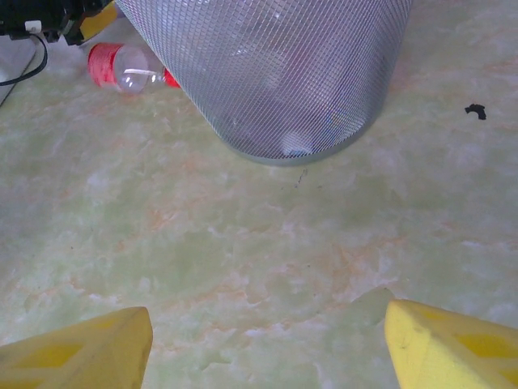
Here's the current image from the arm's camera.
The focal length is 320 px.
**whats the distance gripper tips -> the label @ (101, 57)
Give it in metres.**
Looks like 0.428 m.

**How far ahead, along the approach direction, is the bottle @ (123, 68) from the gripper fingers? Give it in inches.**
About 14.3 in along the axis.

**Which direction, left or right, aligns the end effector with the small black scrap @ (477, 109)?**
Going by the photo, right.

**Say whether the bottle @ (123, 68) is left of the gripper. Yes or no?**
Yes

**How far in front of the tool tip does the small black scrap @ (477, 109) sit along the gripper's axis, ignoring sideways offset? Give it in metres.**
Close to 0.257 m.

